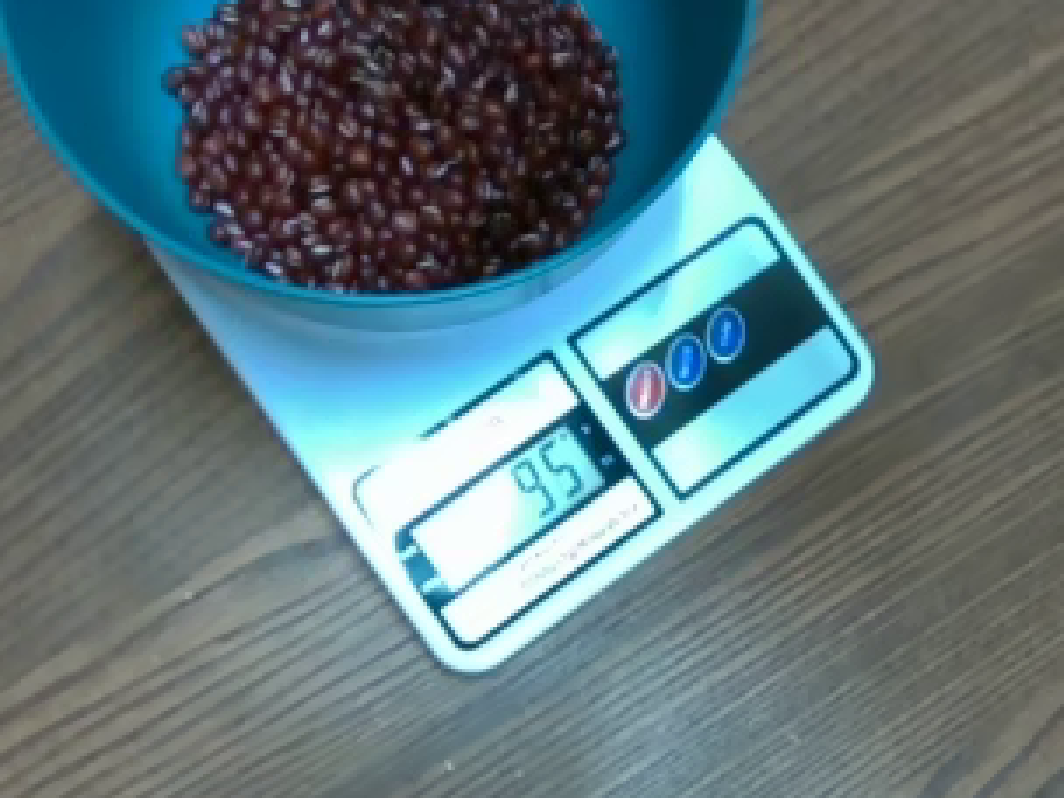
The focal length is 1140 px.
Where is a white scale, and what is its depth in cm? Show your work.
Pixel: (523, 442)
Edge pixels: (312, 475), (743, 175)
Span in pixels = sqrt((743 - 312)**2 + (475 - 175)**2) = 525 px
Actual span ~ 15.0 cm
Depth = focal length * actual span / span in pixels = 1140 * 15.0 / 525 = 32.6 cm
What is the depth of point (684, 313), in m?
0.32
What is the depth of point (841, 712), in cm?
32.8
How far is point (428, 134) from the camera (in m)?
0.29
